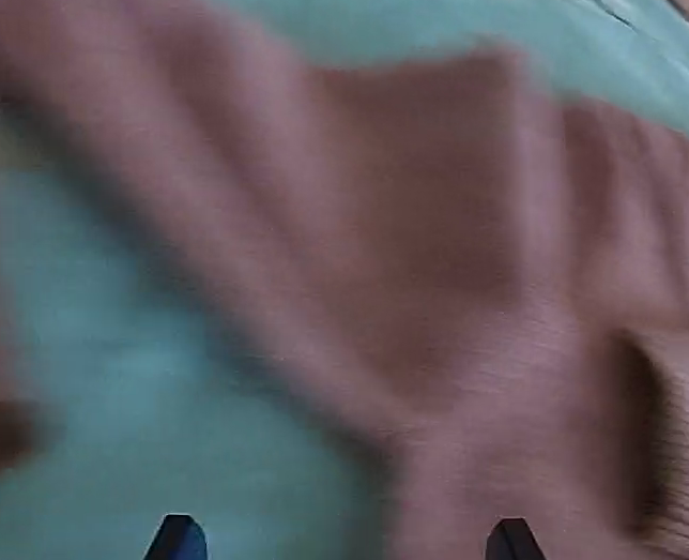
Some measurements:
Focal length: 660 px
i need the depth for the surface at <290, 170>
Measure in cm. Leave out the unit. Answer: 21.8
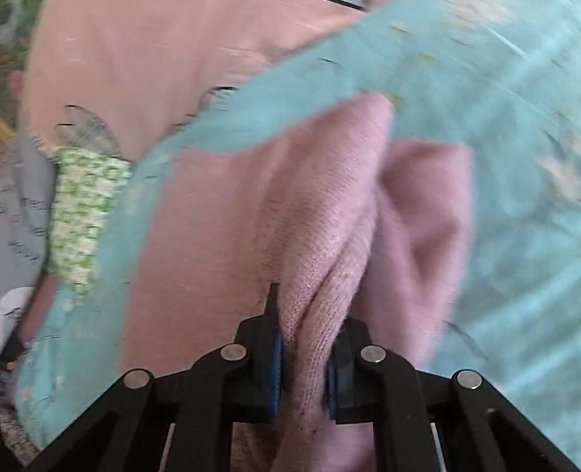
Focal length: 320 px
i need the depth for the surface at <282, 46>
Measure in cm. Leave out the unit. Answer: 33.0
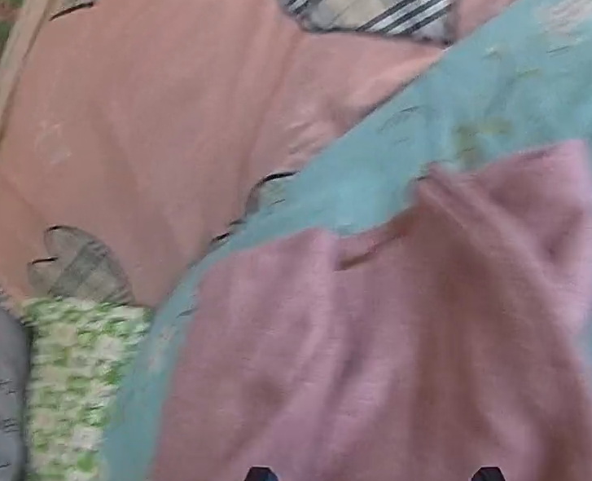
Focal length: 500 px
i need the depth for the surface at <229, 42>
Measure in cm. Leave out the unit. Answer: 44.9
